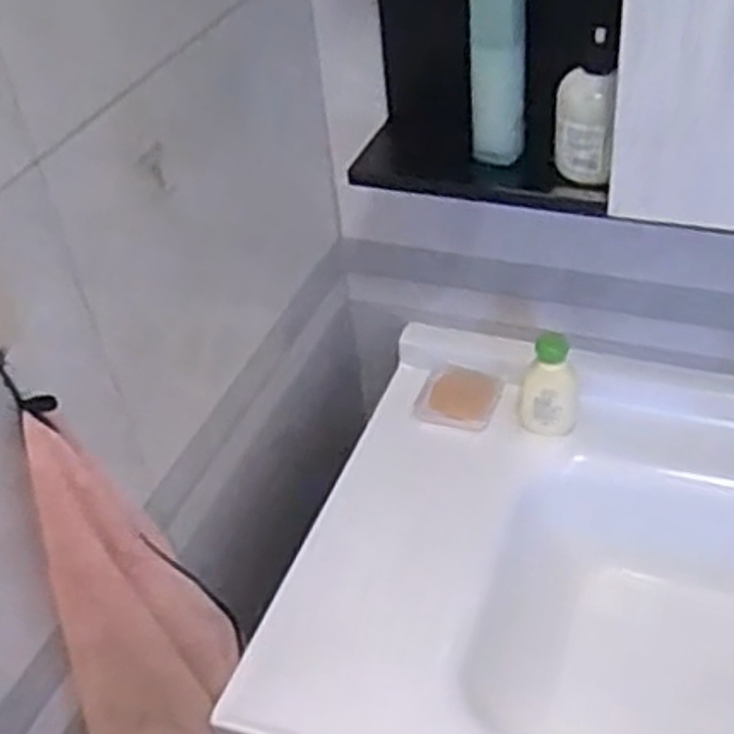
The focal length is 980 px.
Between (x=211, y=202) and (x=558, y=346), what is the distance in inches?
14.23

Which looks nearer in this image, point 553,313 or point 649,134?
point 649,134

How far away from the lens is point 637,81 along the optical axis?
0.71 m

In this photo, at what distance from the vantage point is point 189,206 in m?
0.79

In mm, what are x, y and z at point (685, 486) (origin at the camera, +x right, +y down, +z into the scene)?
(347, 130, 1032)

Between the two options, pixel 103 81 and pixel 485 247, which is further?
pixel 485 247

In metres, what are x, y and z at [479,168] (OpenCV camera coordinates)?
(0.105, -0.184, 0.904)

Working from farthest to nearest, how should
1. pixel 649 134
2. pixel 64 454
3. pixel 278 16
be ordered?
1. pixel 278 16
2. pixel 649 134
3. pixel 64 454

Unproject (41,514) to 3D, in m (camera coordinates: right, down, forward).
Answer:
(-0.212, 0.097, 0.661)

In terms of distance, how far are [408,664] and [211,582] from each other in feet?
0.65

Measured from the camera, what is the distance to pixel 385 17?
913 mm

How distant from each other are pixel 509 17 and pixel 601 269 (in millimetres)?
313

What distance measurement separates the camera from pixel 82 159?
2.181 feet

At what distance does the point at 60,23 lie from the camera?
2.078ft

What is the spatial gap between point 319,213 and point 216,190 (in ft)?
0.69

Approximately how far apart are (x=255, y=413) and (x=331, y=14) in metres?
0.39

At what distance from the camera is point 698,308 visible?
990mm

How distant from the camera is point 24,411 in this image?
0.64 metres

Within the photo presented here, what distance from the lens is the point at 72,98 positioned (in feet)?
2.14

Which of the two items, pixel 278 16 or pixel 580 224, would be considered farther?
pixel 580 224

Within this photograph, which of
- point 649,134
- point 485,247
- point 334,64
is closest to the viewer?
point 649,134

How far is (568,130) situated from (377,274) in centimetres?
34.1

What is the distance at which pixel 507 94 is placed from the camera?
0.84m
